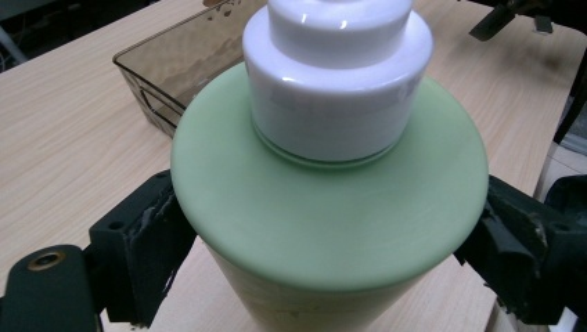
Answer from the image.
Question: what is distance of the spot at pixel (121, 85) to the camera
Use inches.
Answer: About 15.0 in from the camera.

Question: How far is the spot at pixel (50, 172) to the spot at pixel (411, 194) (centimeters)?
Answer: My estimate is 35.6 cm.

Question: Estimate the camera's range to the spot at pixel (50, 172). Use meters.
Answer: Somewhere near 0.297 m.

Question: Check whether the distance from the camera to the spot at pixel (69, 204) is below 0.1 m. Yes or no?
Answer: No.

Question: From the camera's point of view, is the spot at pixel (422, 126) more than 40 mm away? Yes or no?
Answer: Yes.

